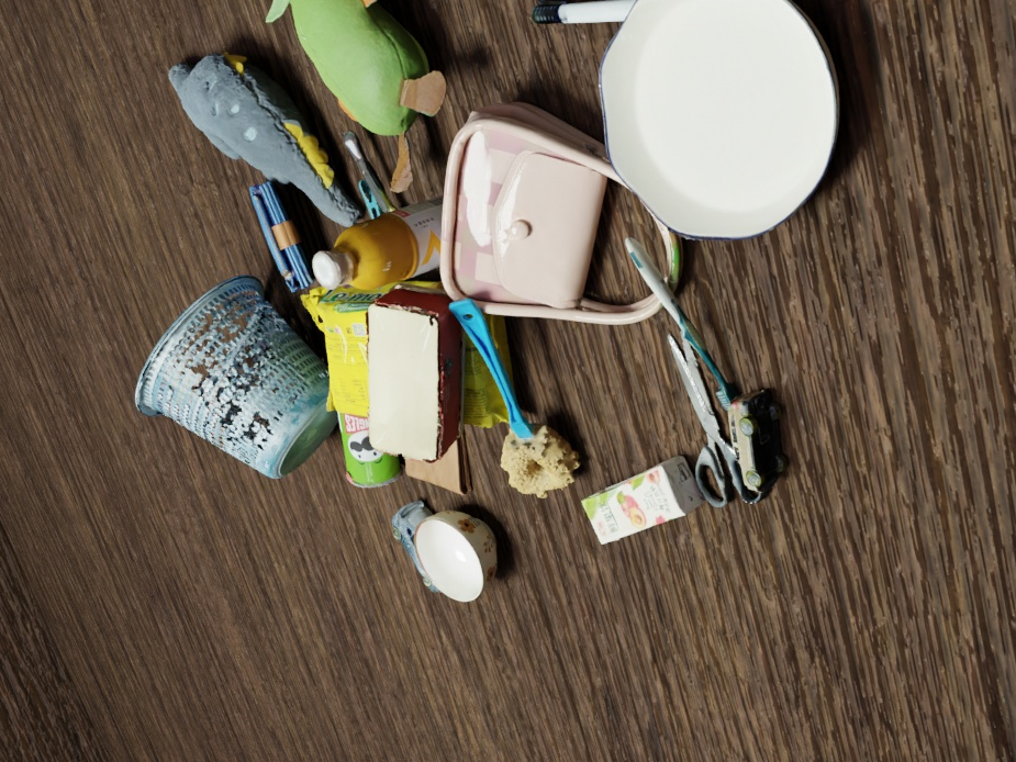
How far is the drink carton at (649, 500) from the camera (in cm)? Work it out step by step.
Edge pixels: (591, 526), (694, 479)
Real span ≈ 11.3 cm
Span in the image = √((694 - 591)² + (526 - 479)²) = 113 px
Focal length ≈ 1010 px
Depth = focal length × real span / span in the image = 1010 × 11.3 / 113 = 101.0 cm
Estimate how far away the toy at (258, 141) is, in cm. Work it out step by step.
Edge pixels: (180, 62), (360, 217)
Real span ≈ 27.9 cm
Span in the image = √((360 - 180)² + (217 - 62)²) = 238 px
Depth = focal length × real span / span in the image = 1010 × 27.9 / 238 = 118.4 cm
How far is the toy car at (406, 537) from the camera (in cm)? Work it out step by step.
Edge pixels: (422, 500), (430, 591)
Real span ≈ 11.6 cm
Span in the image = √((430 - 422)² + (591 - 500)²) = 91 px
Depth = focal length × real span / span in the image = 1010 × 11.6 / 91 = 128.7 cm
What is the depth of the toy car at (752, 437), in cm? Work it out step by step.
Edge pixels: (750, 394), (765, 496)
Real span ≈ 9.1 cm
Span in the image = √((765 - 750)² + (496 - 394)²) = 103 px
Depth = focal length × real span / span in the image = 1010 × 9.1 / 103 = 89.2 cm
